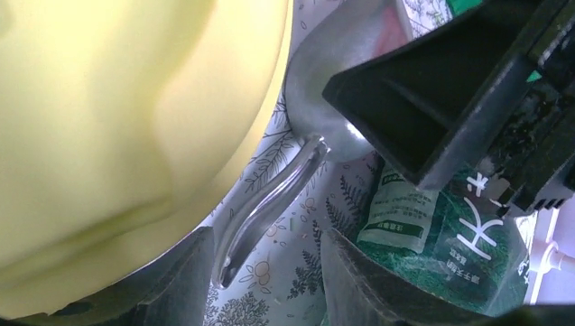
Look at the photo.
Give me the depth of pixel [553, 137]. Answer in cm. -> 13.8 centimeters
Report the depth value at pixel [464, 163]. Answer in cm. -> 14.5 centimeters
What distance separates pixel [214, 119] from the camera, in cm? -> 7.8 centimeters
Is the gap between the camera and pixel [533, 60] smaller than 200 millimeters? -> yes
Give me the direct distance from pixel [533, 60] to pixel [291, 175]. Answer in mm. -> 125 millimeters
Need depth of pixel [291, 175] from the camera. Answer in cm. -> 21.5 centimeters
